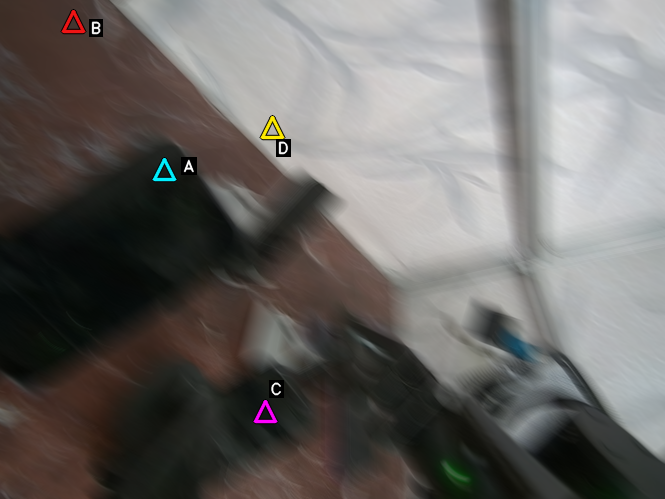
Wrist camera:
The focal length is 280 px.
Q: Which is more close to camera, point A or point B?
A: point A
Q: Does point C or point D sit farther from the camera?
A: point D
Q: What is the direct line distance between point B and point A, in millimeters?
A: 261 mm
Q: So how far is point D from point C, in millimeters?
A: 412 mm
